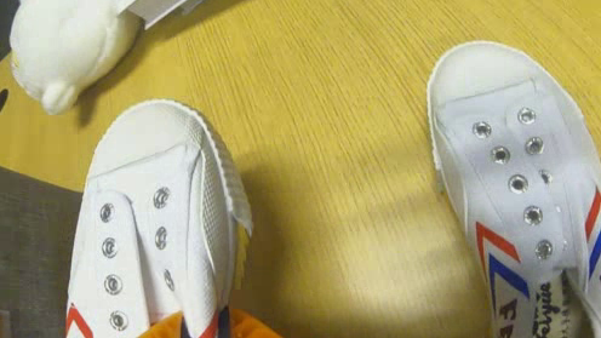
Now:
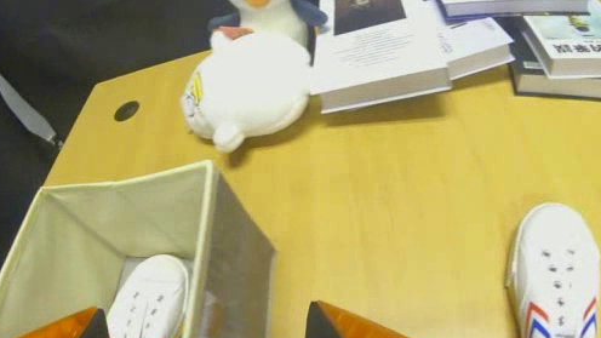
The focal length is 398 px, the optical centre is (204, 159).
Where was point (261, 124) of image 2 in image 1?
[84, 67]
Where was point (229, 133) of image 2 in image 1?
[56, 92]
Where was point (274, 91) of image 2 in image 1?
[83, 26]
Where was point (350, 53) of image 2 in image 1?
out of view
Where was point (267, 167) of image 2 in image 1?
[111, 114]
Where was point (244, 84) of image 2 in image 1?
[50, 33]
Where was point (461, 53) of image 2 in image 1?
out of view
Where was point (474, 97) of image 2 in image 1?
out of view
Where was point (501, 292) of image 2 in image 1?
[443, 192]
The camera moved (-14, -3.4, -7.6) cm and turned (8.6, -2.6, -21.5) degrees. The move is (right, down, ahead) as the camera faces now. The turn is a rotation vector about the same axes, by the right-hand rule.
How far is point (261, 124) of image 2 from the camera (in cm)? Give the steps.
Same point in image 1: (84, 67)
Lens distortion: too large to triangulate
Depth ≈ 48.5 cm
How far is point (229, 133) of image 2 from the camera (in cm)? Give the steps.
Same point in image 1: (56, 92)
Lens distortion: too large to triangulate
Depth ≈ 49.1 cm
